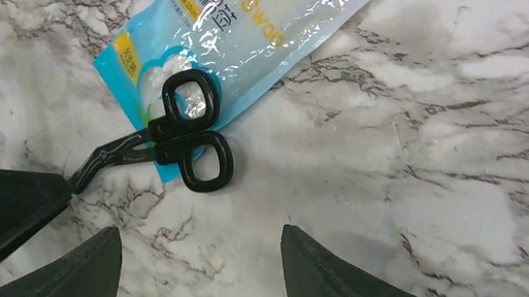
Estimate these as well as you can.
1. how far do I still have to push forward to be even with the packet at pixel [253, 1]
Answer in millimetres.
~107 mm
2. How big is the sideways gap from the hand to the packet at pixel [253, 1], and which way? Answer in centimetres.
2.4 cm to the right
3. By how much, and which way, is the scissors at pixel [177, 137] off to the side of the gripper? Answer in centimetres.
1.3 cm to the left
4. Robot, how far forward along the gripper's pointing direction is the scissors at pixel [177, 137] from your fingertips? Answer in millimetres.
~75 mm
